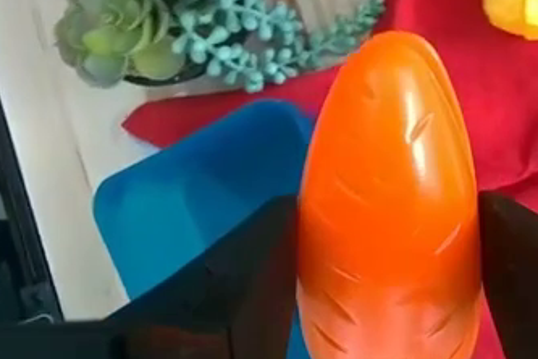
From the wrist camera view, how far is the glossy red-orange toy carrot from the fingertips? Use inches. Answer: 0.9in.
